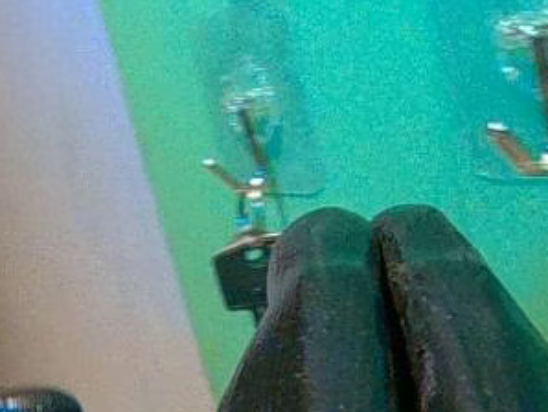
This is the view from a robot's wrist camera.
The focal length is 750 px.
Operator: what depth is the surface at (164, 339) at
Reply in plain English.
Robot: 38.0 centimetres from the camera.
Operator: what depth is the surface at (394, 346) at
Reply in plain English.
Robot: 7.4 centimetres from the camera.
Operator: what depth is the surface at (352, 335) at
Reply in plain English.
Robot: 6.9 centimetres from the camera.
Operator: what depth is the surface at (177, 4) at
Reply in plain English.
Robot: 25.9 centimetres from the camera.
Operator: what depth is the surface at (324, 54) at
Reply in plain English.
Robot: 19.7 centimetres from the camera.
Operator: what depth is the surface at (195, 348) at
Reply in plain English.
Robot: 34.6 centimetres from the camera.
Operator: Taking 10 centimetres as the threshold, is the surface at (490, 331) beyond it from the camera?
Robot: no
